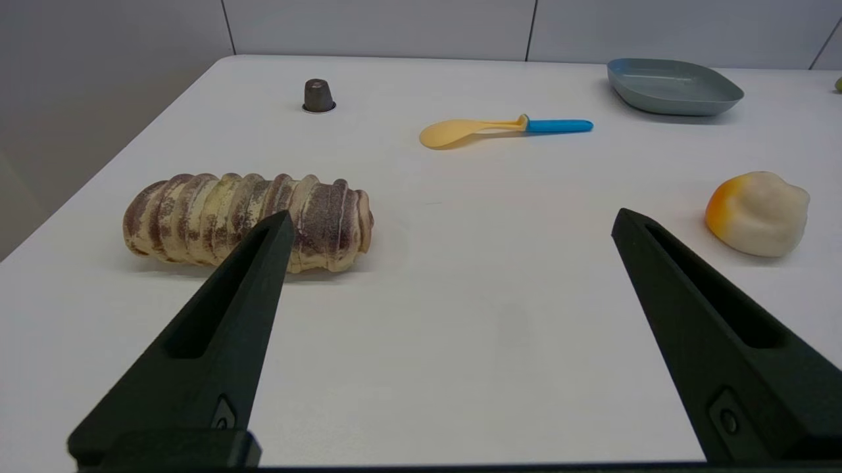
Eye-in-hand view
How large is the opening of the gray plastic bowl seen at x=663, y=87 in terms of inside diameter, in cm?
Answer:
Approx. 13 centimetres
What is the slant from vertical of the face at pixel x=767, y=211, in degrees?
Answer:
Approx. 33°
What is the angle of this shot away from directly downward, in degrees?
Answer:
Approx. 50°
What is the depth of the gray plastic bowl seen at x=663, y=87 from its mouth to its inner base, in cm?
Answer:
Approx. 2 centimetres
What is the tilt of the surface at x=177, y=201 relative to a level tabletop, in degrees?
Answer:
Approx. 14°
